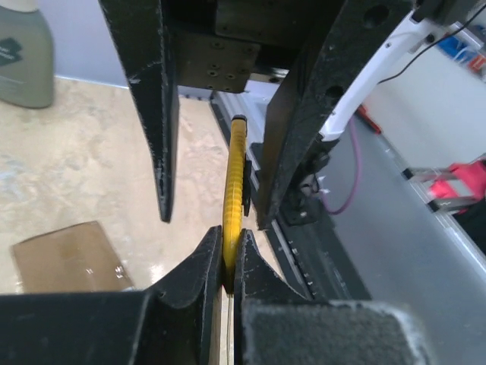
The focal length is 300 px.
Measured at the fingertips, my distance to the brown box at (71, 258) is 202 mm.
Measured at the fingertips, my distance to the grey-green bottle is 409 mm.
